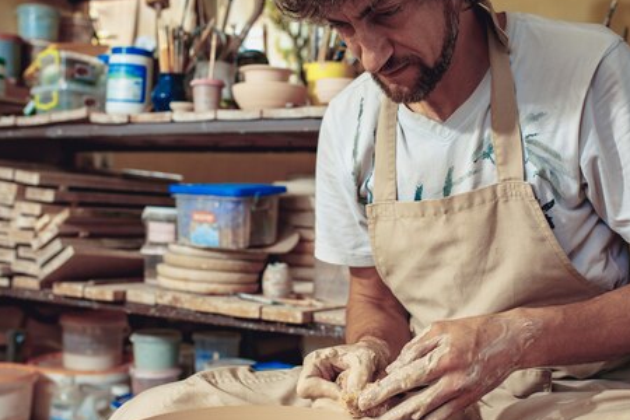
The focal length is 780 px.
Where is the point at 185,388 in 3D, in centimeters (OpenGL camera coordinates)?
(-26, -36, -160)

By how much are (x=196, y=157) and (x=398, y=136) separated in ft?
10.5

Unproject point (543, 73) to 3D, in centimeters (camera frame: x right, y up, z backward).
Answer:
(48, 28, -163)

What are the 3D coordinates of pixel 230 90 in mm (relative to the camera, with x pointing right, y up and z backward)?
(-333, 471, -3091)

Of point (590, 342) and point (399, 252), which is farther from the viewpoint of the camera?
point (399, 252)

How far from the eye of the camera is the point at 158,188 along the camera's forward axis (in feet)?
12.5

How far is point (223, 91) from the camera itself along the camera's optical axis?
3.07 m

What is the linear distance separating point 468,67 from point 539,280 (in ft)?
1.59

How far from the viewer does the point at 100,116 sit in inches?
123

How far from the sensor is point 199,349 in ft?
10.6

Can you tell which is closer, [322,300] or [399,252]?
[399,252]

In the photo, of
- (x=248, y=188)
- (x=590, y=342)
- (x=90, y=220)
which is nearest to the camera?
(x=590, y=342)

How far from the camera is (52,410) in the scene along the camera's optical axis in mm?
3221

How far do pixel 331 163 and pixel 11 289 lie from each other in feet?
6.75

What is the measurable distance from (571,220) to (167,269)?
1.82 metres

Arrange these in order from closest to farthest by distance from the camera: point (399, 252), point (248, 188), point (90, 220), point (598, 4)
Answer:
point (399, 252) < point (248, 188) < point (90, 220) < point (598, 4)

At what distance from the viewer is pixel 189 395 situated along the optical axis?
1588 mm

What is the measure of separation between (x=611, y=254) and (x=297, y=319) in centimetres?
123

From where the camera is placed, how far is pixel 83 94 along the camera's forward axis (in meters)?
3.40

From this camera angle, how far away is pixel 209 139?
3615 mm

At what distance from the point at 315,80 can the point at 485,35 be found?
1.15 m

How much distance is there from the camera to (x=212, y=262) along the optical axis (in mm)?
2943

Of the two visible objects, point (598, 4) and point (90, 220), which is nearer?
point (90, 220)
